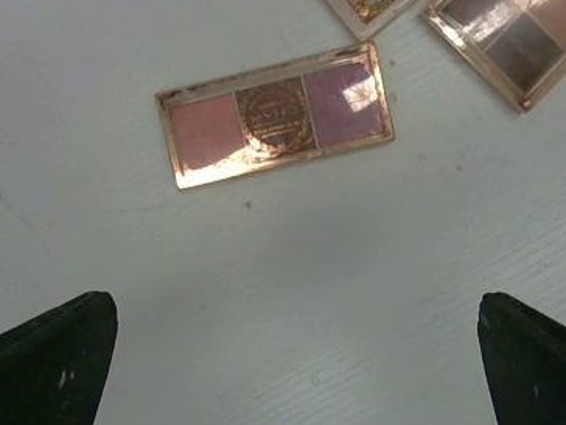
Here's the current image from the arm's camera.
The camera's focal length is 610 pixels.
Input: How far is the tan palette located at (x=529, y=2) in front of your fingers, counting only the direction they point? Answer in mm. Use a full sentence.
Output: Projected onto the approach axis, the distance from the fingertips to the tan palette located at (x=529, y=2) comes to 175 mm.
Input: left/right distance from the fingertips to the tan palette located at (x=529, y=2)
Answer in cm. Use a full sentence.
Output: Measured left/right from the fingertips, the tan palette located at (x=529, y=2) sits 10.2 cm right.
